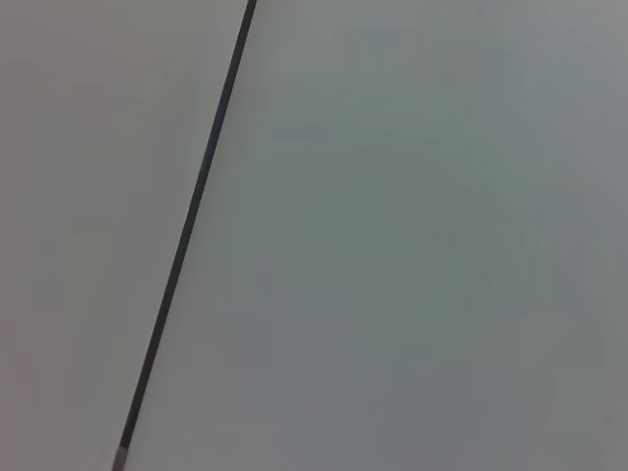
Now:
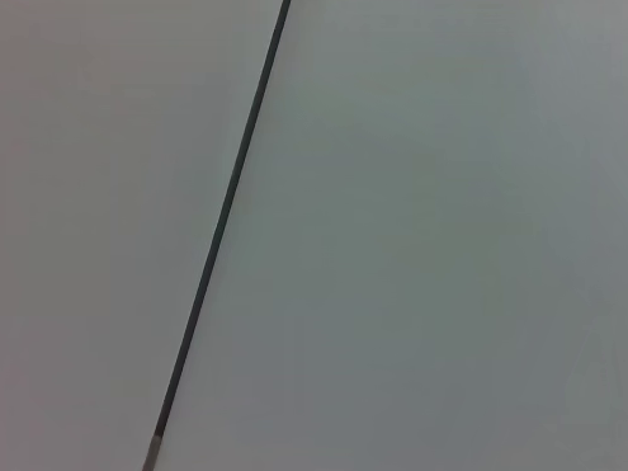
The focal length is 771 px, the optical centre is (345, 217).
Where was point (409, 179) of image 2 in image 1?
[386, 172]
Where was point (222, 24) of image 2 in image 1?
[185, 7]
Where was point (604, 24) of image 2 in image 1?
[590, 8]
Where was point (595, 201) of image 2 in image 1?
[582, 194]
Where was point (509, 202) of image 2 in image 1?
[492, 196]
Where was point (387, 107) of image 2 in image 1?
[363, 96]
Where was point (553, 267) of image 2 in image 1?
[539, 264]
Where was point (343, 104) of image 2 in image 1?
[316, 93]
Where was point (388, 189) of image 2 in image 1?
[365, 183]
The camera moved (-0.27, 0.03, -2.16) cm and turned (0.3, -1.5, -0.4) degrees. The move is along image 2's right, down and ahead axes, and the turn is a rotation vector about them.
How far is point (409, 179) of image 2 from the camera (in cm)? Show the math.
Match in image 1: (386, 172)
Lens distortion: small
With the camera's turn undone = (386, 172) rotated by (-0.3, 1.5, 0.4) degrees = (407, 176)
Shift in y = 176 - 179 = -3 px, too small to triangulate
Depth by eye ~ 36.7 cm
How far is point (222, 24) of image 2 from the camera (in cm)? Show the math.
Match in image 1: (185, 7)
Lens distortion: small
With the camera's turn undone = (185, 7) rotated by (-0.3, 1.5, 0.4) degrees = (208, 11)
Shift in x = 208 - 222 = -14 px
Pixels from centre = 208 - 345 = -137 px
Depth = (focal length * move right - pixels from centre * move ahead) / shift = (771 * (-0.27) - (-137) * (-2.16)) / (-14) = (-208.17 - 295.92) / (-14) = -504.09 / (-14) = 36.0 cm
